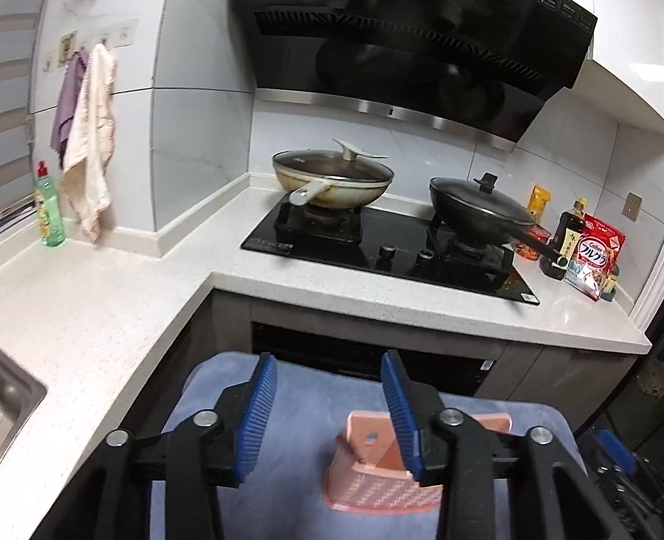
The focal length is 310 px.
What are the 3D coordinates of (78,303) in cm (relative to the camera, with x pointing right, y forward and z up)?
(-46.5, 42.6, -5.8)

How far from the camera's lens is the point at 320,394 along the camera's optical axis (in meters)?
0.448

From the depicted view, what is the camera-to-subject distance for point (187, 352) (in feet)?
1.758

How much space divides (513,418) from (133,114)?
908 millimetres

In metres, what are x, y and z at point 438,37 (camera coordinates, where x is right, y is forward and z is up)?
(0.271, 0.587, 0.588)

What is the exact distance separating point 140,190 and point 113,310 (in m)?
0.250

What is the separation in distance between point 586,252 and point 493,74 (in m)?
0.638

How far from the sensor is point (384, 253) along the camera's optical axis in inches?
27.97

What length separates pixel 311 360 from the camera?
0.702 metres

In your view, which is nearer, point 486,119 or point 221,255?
point 221,255

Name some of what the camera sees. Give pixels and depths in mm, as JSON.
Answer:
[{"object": "blue mat", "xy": [307, 531], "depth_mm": 262}, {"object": "stove", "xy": [393, 253], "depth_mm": 708}]

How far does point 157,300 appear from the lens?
0.483 meters

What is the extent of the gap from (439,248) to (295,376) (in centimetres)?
56.0

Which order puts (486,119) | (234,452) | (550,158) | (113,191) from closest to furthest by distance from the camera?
1. (234,452)
2. (113,191)
3. (486,119)
4. (550,158)

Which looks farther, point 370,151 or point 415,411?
point 370,151

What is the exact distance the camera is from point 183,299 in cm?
50.1

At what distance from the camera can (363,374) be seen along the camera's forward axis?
2.325 feet

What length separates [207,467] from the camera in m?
0.060
